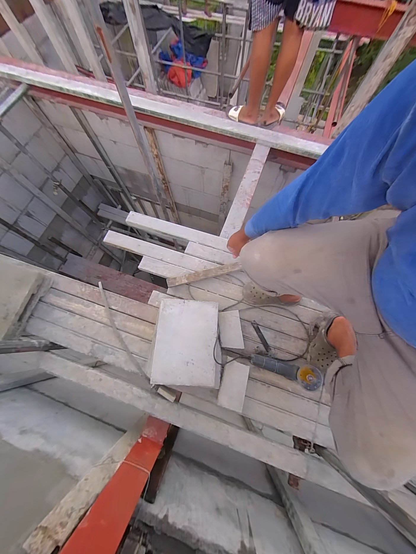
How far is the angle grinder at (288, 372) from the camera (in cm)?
85.3
